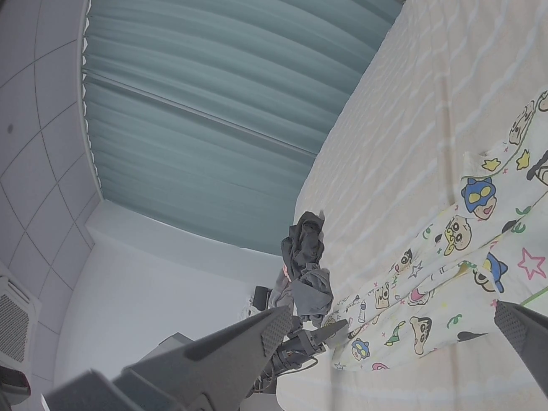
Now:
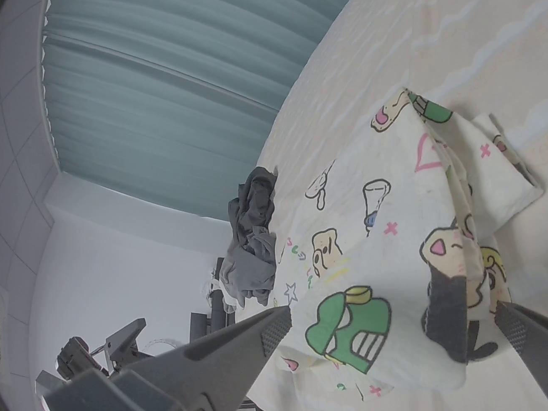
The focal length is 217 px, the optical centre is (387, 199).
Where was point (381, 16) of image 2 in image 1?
[407, 98]
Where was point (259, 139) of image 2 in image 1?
[298, 179]
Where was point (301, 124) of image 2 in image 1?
[345, 178]
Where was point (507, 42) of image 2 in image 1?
[490, 158]
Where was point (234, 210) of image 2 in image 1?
[287, 248]
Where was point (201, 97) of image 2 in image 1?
[245, 142]
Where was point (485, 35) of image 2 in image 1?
[478, 148]
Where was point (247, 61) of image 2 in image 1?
[286, 110]
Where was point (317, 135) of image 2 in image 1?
[363, 194]
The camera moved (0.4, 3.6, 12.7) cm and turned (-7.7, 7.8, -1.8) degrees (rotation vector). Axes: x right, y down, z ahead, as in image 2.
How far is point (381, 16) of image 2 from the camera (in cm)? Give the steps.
In image 1: (407, 98)
Lens distortion: too large to triangulate
Estimated depth ≈ 34.4 cm
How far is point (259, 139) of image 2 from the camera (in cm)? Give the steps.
In image 1: (298, 179)
Lens distortion: too large to triangulate
Estimated depth ≈ 160.4 cm
